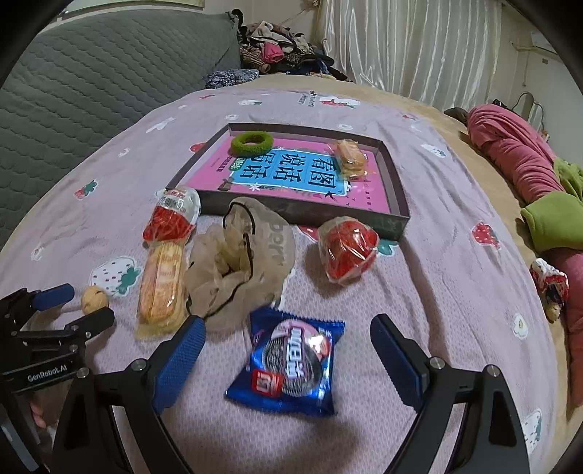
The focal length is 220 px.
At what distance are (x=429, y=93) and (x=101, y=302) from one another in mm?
3026

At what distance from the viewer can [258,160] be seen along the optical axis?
341 millimetres

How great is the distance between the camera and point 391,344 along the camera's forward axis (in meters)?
0.086

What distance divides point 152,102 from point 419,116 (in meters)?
1.087

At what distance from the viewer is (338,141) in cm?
34.3

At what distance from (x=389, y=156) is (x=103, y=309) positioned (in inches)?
16.95

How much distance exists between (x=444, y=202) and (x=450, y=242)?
0.337ft

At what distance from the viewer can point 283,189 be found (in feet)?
0.953

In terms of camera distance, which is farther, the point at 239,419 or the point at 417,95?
the point at 417,95

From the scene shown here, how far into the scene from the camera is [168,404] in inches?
2.44

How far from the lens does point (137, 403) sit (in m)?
0.048

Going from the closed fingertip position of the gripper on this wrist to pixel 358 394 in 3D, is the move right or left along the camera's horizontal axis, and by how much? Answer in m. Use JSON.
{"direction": "right", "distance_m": 0.048}

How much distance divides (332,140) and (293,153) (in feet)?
0.296

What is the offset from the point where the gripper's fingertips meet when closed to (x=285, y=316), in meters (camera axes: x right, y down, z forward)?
(-0.004, 0.007, 0.026)

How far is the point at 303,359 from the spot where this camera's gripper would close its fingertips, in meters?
0.031

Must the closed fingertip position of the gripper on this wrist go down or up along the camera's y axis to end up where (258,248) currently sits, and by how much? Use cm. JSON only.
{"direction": "up", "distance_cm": 4.1}

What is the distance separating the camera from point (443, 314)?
17.0cm

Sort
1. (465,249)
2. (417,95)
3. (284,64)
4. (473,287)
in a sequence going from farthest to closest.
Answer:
(417,95) > (284,64) > (465,249) > (473,287)

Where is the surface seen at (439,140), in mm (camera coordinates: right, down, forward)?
(452, -343, 494)

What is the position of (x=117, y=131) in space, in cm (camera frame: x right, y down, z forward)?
(-59.1, -42.3, 50.6)

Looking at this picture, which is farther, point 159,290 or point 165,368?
point 159,290

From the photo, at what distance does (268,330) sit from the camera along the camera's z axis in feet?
0.475

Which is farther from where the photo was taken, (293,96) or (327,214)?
(293,96)

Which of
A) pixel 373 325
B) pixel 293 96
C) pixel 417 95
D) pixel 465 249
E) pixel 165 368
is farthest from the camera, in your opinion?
pixel 417 95

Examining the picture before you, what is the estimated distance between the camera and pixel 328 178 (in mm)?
315

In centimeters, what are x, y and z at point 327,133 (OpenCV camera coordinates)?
(7.2, -22.9, 37.6)

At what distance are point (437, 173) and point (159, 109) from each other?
834 mm
